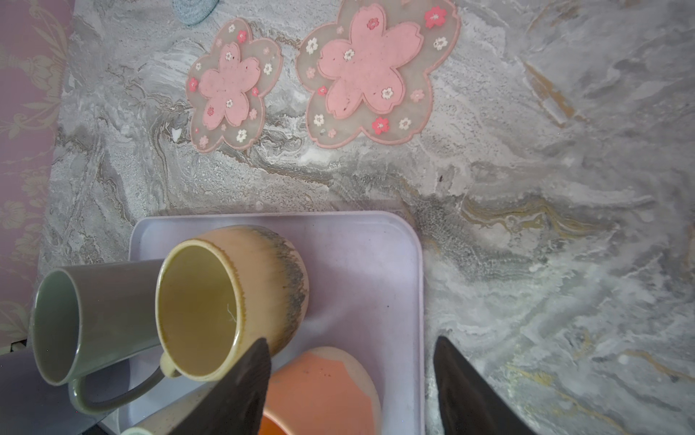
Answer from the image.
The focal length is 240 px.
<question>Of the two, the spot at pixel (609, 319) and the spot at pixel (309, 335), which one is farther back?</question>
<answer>the spot at pixel (309, 335)</answer>
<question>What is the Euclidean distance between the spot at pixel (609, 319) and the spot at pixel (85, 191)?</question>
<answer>26.6 inches</answer>
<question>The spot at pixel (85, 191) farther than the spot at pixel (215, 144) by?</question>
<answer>4.8 inches</answer>
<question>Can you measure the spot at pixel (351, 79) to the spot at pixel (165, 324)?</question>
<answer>9.5 inches</answer>
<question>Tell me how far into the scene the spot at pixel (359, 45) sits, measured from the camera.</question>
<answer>9.0 inches</answer>
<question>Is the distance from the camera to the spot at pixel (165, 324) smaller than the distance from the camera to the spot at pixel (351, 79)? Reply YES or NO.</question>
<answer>YES</answer>
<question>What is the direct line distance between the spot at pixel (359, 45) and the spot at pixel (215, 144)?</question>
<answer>7.8 inches</answer>
